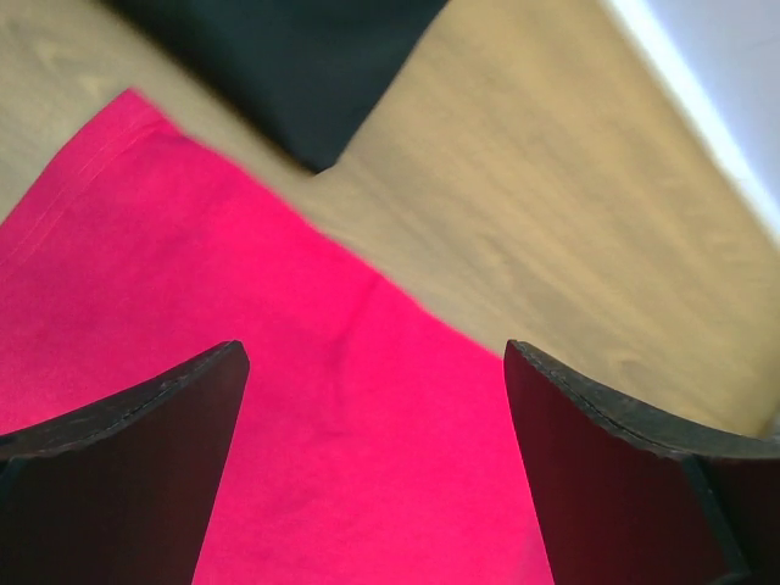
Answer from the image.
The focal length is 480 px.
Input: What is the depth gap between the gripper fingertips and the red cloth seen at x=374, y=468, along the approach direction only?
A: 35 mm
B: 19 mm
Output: A: 35 mm
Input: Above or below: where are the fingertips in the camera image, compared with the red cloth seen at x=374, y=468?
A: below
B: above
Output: B: above
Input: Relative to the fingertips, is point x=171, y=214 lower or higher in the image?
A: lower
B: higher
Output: B: higher
